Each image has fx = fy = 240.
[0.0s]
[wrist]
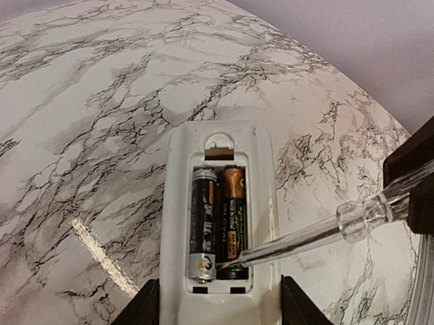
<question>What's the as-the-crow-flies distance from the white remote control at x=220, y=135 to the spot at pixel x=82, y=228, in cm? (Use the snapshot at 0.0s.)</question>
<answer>11.4 centimeters</answer>
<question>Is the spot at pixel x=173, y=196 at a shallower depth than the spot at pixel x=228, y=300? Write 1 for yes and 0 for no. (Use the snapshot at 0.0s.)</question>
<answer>0</answer>
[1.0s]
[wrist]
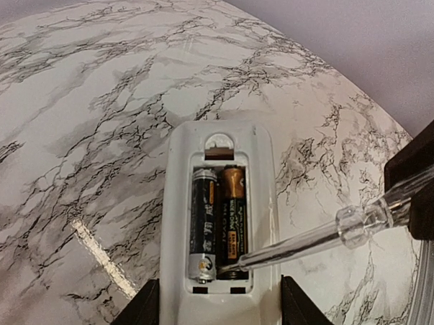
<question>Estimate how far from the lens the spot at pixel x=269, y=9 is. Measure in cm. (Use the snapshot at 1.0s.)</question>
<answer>53.3 centimeters</answer>
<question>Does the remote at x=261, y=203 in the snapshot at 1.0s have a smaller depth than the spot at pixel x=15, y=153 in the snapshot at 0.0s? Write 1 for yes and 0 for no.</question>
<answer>1</answer>
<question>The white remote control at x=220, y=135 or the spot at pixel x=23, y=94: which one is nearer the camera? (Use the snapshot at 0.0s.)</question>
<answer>the white remote control at x=220, y=135</answer>
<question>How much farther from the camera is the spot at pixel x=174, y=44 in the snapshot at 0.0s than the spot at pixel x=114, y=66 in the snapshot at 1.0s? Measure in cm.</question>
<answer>5.9 centimeters</answer>
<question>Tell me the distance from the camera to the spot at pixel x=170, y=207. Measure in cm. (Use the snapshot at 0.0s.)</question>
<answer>9.4 centimeters</answer>
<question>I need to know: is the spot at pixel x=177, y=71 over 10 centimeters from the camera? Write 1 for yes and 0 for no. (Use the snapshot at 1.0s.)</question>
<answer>1</answer>
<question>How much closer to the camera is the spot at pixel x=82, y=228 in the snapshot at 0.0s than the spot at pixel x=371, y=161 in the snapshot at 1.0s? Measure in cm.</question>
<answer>15.2 centimeters</answer>
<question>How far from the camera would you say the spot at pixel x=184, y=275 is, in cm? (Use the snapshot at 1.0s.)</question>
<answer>8.1 centimeters</answer>
